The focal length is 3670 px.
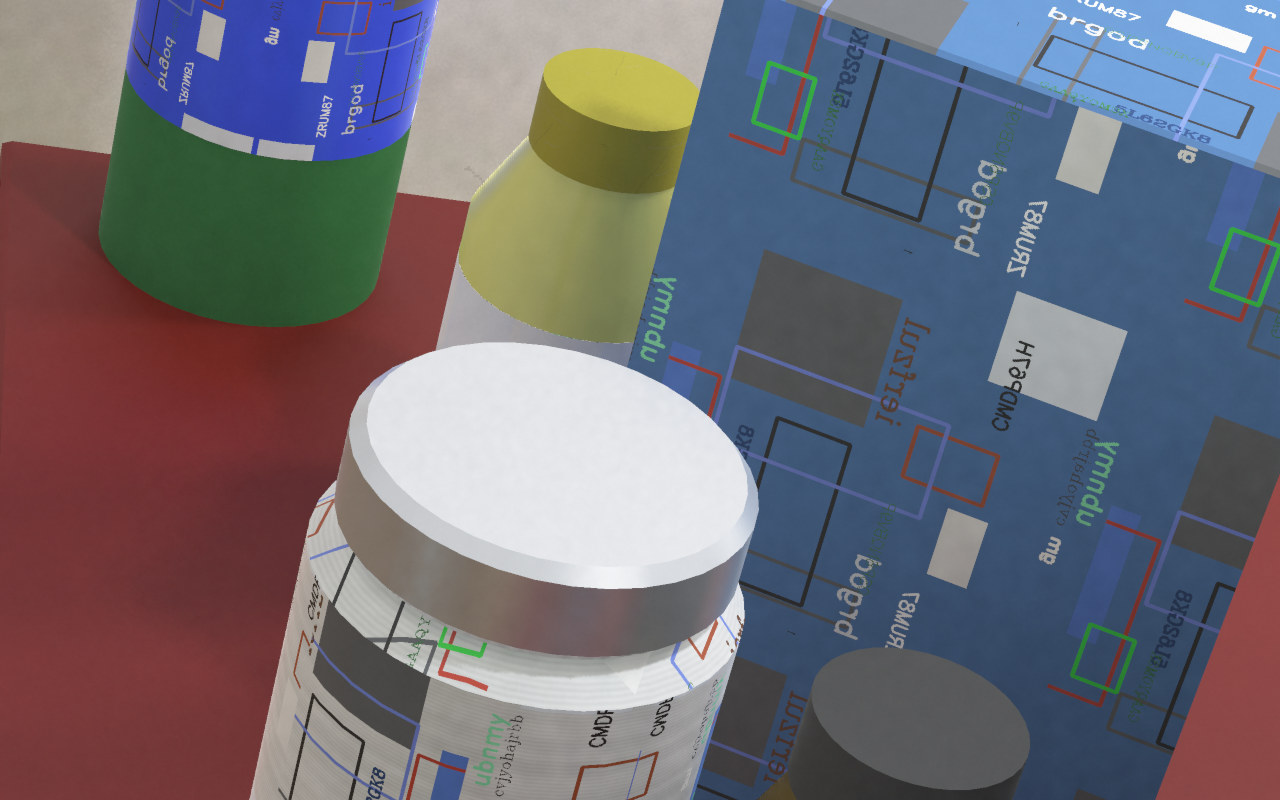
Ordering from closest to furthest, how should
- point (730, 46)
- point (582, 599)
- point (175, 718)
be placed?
point (582, 599), point (730, 46), point (175, 718)

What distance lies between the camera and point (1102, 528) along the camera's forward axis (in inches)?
22.37

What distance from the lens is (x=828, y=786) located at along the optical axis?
481mm

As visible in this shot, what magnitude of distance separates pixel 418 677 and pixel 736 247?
0.384 feet

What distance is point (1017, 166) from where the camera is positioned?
0.545 meters

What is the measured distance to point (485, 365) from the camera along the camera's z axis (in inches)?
19.78

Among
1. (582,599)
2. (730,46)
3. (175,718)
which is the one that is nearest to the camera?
(582,599)

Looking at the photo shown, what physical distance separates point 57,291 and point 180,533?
84 mm

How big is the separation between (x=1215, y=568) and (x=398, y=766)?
5.80 inches

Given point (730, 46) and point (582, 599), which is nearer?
point (582, 599)

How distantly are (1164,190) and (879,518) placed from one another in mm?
75

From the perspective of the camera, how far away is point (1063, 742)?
58.8cm

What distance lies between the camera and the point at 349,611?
48.1 cm

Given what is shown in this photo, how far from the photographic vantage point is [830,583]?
58.9 centimetres

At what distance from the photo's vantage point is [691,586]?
47.6 cm

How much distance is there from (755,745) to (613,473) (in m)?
0.131

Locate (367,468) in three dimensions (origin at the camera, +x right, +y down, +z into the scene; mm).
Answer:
(-35, 9, 477)

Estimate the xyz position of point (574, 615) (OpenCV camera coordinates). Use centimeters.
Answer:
(-0.8, 2.8, 46.9)

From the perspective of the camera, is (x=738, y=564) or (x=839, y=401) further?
(x=839, y=401)

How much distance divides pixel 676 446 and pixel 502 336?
17.8 centimetres

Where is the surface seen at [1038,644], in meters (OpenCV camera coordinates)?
(0.063, 0.039, 0.581)

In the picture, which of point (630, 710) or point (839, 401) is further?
point (839, 401)

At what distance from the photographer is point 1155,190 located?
540 millimetres
